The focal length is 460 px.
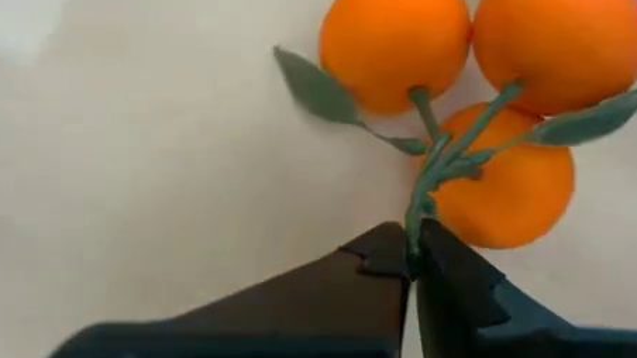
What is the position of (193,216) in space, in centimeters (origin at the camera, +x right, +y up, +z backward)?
(-3.7, -1.1, -13.9)

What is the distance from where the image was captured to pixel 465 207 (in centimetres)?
12.3

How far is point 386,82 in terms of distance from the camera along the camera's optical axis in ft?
0.407

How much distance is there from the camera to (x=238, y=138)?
0.464 feet

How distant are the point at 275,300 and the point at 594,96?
9.6 centimetres

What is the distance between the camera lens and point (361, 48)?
12.1 centimetres

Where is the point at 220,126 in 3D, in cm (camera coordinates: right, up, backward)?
(-2.9, 1.6, -14.1)

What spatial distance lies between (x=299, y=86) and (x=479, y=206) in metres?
0.065

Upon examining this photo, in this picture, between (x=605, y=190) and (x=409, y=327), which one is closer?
(x=409, y=327)

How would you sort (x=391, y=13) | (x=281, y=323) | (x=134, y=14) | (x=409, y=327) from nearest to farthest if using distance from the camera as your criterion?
(x=281, y=323), (x=409, y=327), (x=391, y=13), (x=134, y=14)

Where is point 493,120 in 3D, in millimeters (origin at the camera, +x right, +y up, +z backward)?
(47, 16, -120)

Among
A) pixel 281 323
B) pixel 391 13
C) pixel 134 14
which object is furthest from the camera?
pixel 134 14

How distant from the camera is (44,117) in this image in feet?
0.443

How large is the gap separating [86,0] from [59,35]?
1.3 cm

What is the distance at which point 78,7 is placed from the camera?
13.7 centimetres

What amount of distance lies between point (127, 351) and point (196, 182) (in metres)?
0.106

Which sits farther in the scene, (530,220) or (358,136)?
(358,136)

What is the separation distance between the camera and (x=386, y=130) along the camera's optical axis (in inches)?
5.80

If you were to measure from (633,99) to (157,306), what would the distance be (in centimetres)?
14.1

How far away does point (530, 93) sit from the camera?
0.114 metres

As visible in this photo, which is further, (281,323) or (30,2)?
(30,2)

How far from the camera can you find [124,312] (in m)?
0.136

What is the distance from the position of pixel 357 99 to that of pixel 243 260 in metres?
0.060
